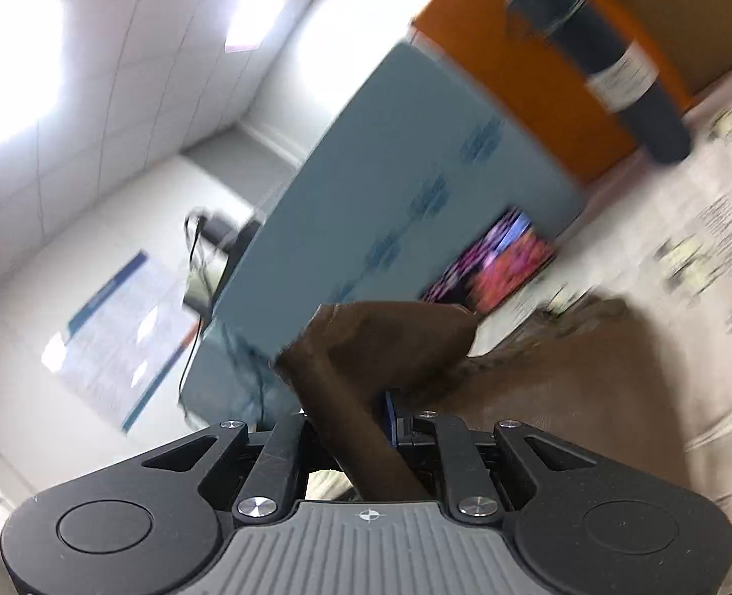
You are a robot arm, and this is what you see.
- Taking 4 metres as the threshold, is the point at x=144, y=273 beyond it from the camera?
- no
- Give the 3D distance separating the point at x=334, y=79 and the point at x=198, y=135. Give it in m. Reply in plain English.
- Close to 1.38 metres.
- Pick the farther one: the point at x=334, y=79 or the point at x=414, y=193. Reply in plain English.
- The point at x=334, y=79 lies farther out.
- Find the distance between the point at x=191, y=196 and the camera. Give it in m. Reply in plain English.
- About 2.84 metres from the camera.
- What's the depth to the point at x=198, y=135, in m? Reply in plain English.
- It's 3.07 metres away.
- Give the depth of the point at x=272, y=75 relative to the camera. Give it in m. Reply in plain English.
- Its depth is about 3.27 metres.
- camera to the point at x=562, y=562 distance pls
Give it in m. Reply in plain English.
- Depth: 0.04 metres.
